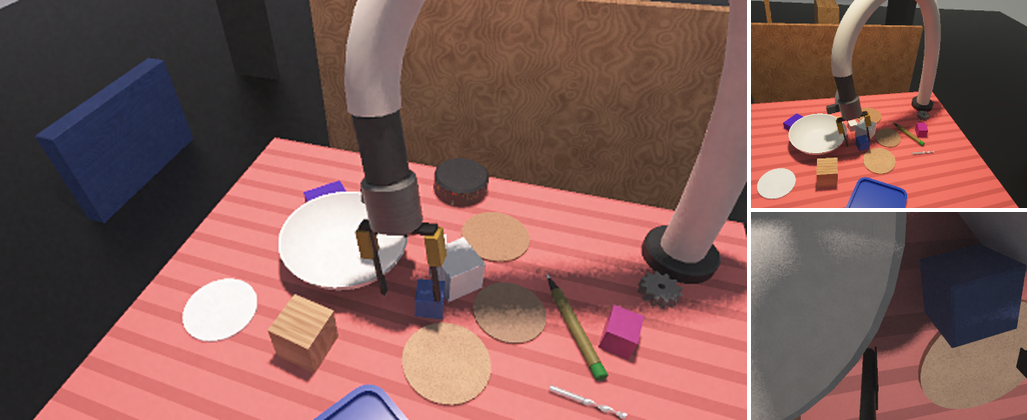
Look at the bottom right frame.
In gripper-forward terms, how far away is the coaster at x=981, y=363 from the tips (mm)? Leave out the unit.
53

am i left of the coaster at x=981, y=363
Yes

